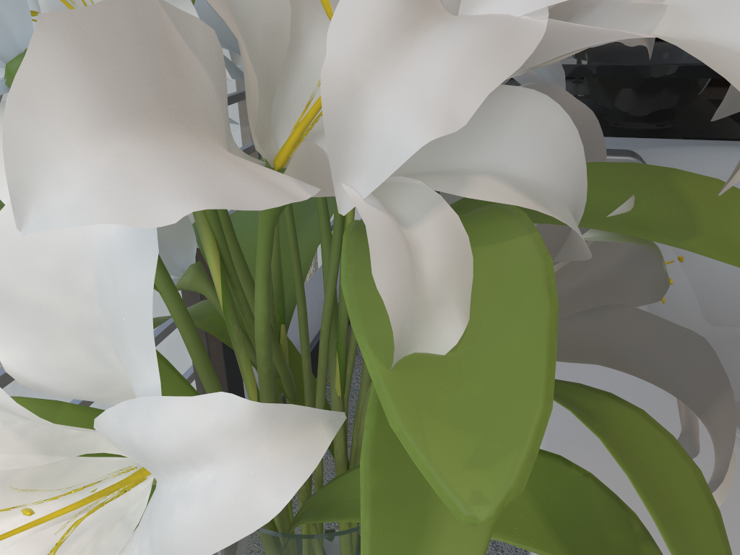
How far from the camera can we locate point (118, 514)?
25 centimetres

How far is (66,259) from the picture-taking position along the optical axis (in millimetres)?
197

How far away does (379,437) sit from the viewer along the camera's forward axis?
0.21 m

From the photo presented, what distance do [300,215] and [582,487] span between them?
269mm

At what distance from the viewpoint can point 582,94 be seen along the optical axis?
10.9 feet

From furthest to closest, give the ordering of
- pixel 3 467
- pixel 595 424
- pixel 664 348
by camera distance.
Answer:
pixel 664 348
pixel 595 424
pixel 3 467

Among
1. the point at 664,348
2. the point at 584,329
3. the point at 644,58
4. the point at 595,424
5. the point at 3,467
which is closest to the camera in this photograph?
the point at 3,467

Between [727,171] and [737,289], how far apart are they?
1.24 feet

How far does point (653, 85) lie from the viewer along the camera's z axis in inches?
127

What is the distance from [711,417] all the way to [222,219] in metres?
0.26

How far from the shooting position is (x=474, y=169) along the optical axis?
20 centimetres

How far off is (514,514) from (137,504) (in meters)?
0.16

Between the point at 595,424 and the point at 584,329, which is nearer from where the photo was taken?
the point at 595,424

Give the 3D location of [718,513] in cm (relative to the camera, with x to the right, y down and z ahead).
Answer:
(14, 9, 25)

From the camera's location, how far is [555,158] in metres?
0.21

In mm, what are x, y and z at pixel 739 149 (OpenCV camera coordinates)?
(1198, -393, 2077)

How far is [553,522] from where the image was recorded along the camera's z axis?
0.28 metres

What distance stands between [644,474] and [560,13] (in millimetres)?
171

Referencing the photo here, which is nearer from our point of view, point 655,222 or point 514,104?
point 514,104

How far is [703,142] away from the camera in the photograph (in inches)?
85.0

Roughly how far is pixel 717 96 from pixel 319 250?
7.25 ft

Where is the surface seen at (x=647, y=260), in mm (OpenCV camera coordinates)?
(122, -5, 282)

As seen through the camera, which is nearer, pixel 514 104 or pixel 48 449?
pixel 514 104
